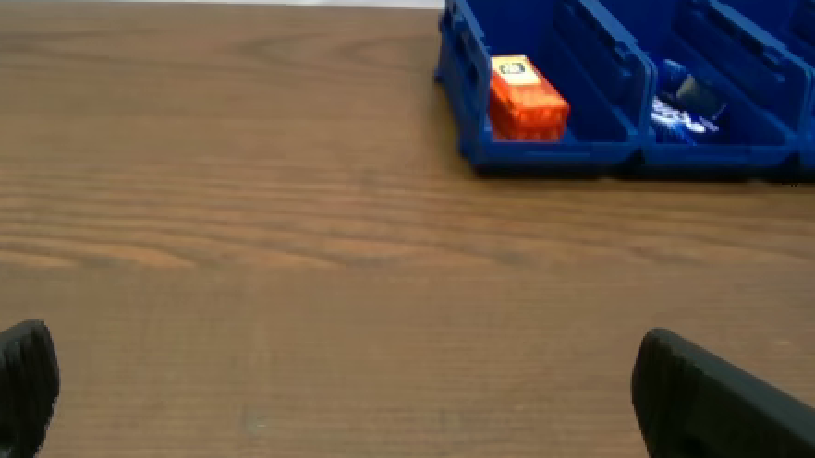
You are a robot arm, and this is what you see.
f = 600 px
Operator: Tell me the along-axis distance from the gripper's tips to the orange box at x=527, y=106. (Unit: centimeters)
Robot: 28.1 cm
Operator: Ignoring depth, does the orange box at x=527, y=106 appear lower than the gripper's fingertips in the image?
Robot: No
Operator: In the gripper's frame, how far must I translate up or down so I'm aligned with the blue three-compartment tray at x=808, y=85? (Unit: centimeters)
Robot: Down 5.3 cm
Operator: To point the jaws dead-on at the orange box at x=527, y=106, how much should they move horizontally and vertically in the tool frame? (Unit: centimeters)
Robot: Right 10.3 cm, down 7.2 cm
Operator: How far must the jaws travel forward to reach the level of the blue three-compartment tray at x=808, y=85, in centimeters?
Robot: 27.9 cm
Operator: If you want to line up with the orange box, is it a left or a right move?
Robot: Right
